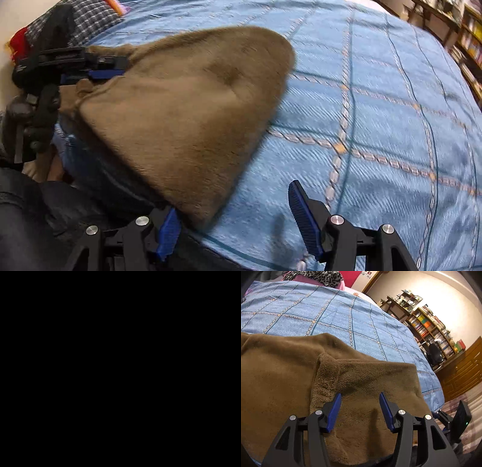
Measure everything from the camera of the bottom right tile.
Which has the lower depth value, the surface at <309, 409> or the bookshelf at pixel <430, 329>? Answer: the surface at <309, 409>
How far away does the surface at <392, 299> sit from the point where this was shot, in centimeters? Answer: 247.9 cm
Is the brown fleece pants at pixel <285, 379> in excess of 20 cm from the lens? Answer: nope
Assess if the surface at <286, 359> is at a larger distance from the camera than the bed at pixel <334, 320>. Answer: nope
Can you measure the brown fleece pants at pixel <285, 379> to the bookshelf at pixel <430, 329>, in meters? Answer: 2.690 m
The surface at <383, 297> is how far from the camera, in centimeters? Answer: 317.2 cm
